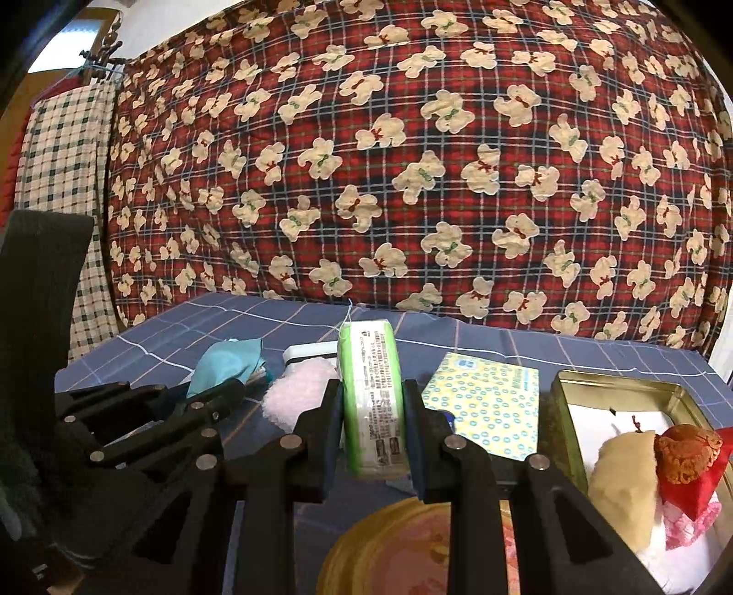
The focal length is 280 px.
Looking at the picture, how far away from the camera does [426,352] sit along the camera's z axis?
0.351 m

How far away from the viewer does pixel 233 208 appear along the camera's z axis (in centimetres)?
45.3

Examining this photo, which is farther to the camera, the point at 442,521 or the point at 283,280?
the point at 283,280

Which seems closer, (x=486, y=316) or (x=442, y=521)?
(x=442, y=521)

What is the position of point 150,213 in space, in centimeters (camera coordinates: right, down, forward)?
(-59.8, -27.5, 55.4)

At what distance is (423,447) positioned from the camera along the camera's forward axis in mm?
76

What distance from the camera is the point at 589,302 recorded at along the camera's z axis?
37.4 centimetres

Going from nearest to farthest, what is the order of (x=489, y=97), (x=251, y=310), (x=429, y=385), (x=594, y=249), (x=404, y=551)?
(x=404, y=551) < (x=429, y=385) < (x=489, y=97) < (x=594, y=249) < (x=251, y=310)

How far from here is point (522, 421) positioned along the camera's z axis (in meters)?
0.156

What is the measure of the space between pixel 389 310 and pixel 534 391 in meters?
0.298

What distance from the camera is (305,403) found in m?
0.189

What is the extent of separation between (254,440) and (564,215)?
484 mm

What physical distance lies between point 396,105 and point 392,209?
164mm

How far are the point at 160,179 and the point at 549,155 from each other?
796mm

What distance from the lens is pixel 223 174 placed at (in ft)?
1.415

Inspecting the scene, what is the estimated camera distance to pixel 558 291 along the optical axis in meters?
0.386

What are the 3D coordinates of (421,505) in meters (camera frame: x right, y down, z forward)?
(0.024, 0.090, 0.109)
